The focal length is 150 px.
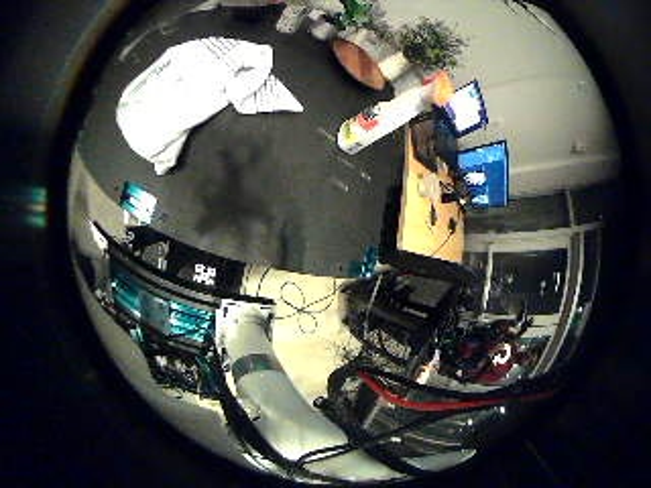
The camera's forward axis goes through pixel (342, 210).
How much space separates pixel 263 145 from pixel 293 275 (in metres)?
1.08

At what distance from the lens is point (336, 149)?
373mm

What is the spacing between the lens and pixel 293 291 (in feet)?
3.50

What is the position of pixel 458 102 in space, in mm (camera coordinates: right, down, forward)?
(525, -489, 521)

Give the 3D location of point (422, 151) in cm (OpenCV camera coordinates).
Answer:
(40.5, -29.7, 74.8)

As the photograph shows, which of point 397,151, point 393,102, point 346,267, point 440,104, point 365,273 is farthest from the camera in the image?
point 397,151

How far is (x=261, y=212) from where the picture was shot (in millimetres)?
252

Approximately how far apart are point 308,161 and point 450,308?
1.13m

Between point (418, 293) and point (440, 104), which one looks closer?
point (440, 104)

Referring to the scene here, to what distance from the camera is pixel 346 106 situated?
411 mm

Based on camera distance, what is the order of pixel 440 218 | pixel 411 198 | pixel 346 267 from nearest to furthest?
pixel 346 267, pixel 411 198, pixel 440 218

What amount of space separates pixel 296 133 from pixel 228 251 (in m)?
0.27

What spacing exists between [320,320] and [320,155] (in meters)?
1.43

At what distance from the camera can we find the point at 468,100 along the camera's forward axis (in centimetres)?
49.5

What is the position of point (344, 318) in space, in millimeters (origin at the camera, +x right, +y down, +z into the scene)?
(-23, 1123, 1323)

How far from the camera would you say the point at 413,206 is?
622mm

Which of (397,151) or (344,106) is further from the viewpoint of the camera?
(397,151)

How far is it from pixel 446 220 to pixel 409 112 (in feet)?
3.08

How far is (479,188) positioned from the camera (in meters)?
1.04

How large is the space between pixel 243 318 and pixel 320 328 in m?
1.26

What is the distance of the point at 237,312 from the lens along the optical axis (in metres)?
0.25

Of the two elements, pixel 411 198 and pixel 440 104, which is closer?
pixel 440 104

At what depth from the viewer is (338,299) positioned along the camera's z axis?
1310mm
